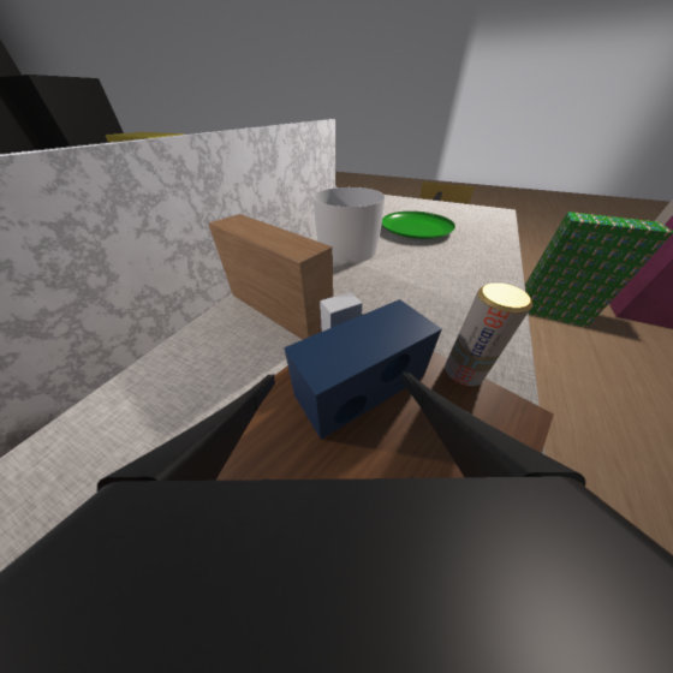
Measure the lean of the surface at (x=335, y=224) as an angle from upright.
2°

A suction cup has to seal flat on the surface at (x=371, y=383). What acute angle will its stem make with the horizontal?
0°

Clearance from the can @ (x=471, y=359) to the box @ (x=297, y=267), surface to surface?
19.0 cm

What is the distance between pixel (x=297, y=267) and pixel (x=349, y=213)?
28.2 cm

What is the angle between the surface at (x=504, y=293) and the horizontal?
0°

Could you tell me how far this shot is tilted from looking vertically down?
47°

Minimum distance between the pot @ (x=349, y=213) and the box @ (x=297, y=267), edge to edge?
17.6 cm

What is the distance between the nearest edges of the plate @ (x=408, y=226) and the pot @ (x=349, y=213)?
6.9 cm

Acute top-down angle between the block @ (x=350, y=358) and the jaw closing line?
32°

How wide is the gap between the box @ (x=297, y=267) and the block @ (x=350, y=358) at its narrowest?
7.7 cm

